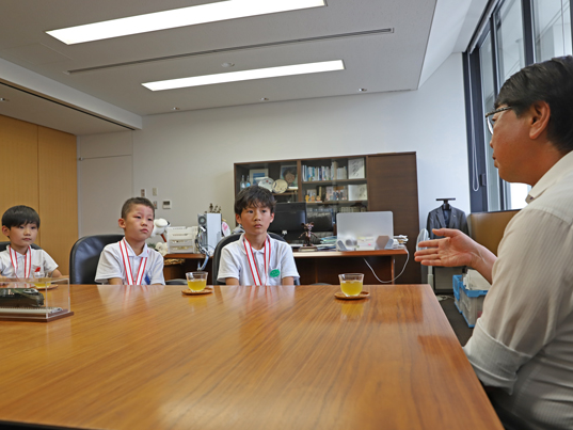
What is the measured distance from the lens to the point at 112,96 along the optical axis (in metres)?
5.53

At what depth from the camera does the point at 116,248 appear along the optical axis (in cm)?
223

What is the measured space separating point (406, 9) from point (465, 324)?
111 inches

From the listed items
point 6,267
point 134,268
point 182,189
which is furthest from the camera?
point 182,189

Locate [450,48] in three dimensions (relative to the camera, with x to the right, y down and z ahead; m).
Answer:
(2.19, -2.22, 5.32)

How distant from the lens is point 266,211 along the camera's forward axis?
7.70 ft

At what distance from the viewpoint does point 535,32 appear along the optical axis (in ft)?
10.6

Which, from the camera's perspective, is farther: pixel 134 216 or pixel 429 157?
pixel 429 157

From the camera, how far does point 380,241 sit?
362 cm

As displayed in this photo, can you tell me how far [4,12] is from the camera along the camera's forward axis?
3.32 metres

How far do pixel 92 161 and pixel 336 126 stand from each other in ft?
13.6

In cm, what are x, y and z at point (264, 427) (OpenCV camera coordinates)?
(-3, 26, 50)

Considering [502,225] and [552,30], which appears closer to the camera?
[552,30]

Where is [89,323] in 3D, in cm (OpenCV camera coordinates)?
(-52, 28, 106)

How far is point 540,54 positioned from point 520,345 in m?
3.30

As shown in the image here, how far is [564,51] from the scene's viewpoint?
2.73 meters

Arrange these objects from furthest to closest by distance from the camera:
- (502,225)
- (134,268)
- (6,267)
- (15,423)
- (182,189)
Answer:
(182,189)
(502,225)
(6,267)
(134,268)
(15,423)

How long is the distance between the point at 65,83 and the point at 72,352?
5.15 m

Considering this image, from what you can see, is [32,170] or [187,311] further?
[32,170]

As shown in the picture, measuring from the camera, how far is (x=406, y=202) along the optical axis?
17.8 ft

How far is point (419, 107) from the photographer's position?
5715 mm

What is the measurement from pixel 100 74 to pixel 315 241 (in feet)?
10.3

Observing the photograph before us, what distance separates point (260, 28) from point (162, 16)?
2.87 ft
